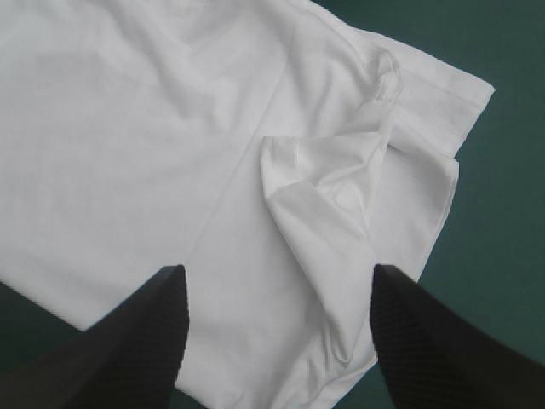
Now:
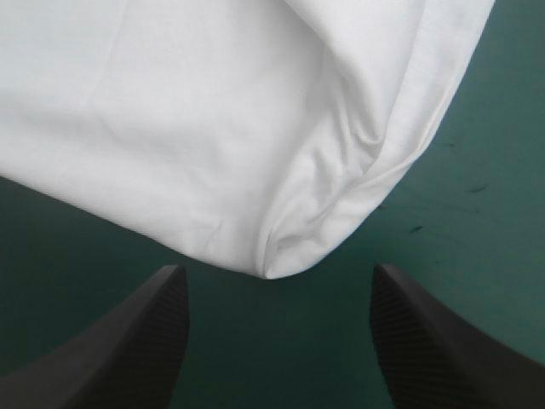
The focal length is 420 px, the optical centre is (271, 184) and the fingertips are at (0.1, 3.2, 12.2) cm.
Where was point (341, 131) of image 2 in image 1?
[326, 349]
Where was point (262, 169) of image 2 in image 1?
[274, 360]
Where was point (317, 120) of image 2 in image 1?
[311, 337]
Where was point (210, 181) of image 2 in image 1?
[238, 363]
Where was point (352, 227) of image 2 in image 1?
[329, 407]
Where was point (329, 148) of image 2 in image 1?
[318, 359]
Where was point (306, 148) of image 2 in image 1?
[303, 355]
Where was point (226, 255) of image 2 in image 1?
out of view
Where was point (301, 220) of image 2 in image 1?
[297, 405]
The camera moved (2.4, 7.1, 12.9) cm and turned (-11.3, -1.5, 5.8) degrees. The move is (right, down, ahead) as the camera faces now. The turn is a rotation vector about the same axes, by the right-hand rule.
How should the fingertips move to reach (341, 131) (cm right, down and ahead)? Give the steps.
Match in image 1: (326, 349)
Lens distortion: small
Corrected for the turn = (326, 349) rotated by (11.3, 1.5, -5.8) degrees = (346, 253)
Parallax in y = 253 − 131 = 122 px
Pixels from centre = 253 − 184 = 69 px
Depth = (focal length × move down − pixels from centre × move ahead) / parallax = (420 × 7.1 − 69 × 12.9) / 122 = (2982 − 890.1) / 122 = 2091.9 / 122 = 17.1 cm
Right of the camera = (x − centre x) × depth / focal length = (341 − 271) × 17.1 / 420 = 2.9 cm
Down from the camera = (y − centre y) × depth / focal length = (131 − 184) × 17.1 / 420 = -2.2 cm
Offset = (right, down, depth) − fingertips = (2.9, -2.2, 17.1) − (0.1, 3.2, 12.2) = (2.8, -5.4, 4.9) cm
Between the fingers? no
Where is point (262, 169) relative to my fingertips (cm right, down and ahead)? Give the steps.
Match in image 1: (274, 360)
Lens distortion: small
Corrected for the turn = (274, 360) rotated by (11.3, 1.5, -5.8) degrees = (297, 268)
Parallax in y = 268 − 169 = 99 px
Pixels from centre = 268 − 184 = 84 px
Depth = (focal length × move down − pixels from centre × move ahead) / parallax = (420 × 7.1 − 84 × 12.9) / 99 = (2982 − 1083.6) / 99 = 1898.4 / 99 = 19.2 cm
Right of the camera = (x − centre x) × depth / focal length = (262 − 271) × 19.2 / 420 = -0.4 cm
Down from the camera = (y − centre y) × depth / focal length = (169 − 184) × 19.2 / 420 = -0.7 cm
Offset = (right, down, depth) − fingertips = (-0.4, -0.7, 19.2) − (0.1, 3.2, 12.2) = (-0.5, -3.9, 7.0) cm
Between the fingers? no
